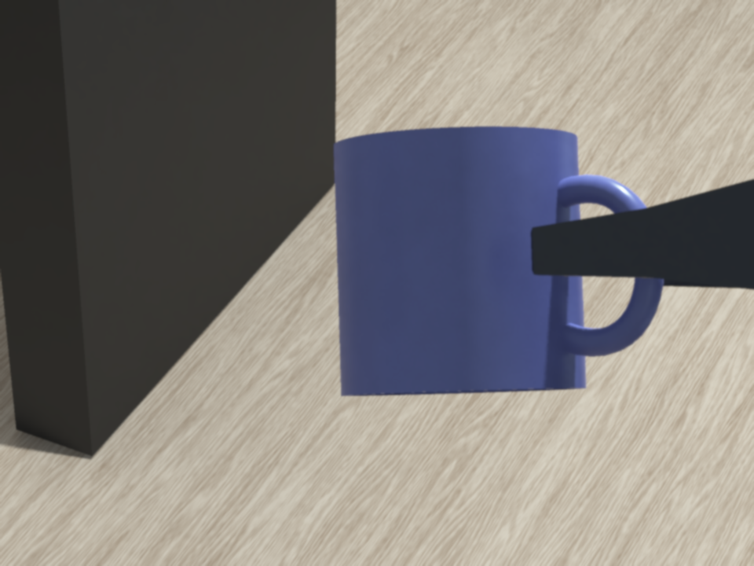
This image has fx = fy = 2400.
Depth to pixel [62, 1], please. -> Its depth is about 1.81 metres.
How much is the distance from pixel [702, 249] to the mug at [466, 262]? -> Close to 0.09 metres.
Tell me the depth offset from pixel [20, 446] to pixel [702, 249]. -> Depth difference is -1.33 metres.
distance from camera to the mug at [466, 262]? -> 0.82 metres, roughly.
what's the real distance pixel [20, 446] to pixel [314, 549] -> Straight line: 0.29 metres.
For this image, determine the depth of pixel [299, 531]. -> Depth: 2.01 metres.
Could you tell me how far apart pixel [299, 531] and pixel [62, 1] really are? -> approx 0.50 metres
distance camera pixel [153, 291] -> Roughly 2.09 metres.
